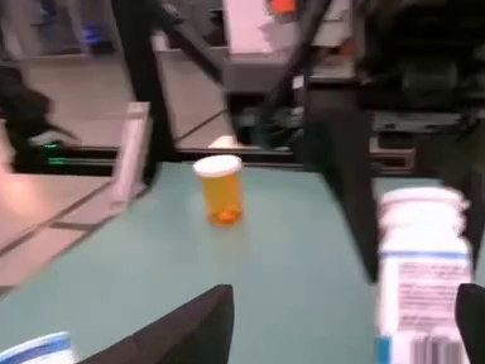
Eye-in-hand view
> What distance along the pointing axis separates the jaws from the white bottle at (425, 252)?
0.055 m
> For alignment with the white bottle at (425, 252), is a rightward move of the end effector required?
yes
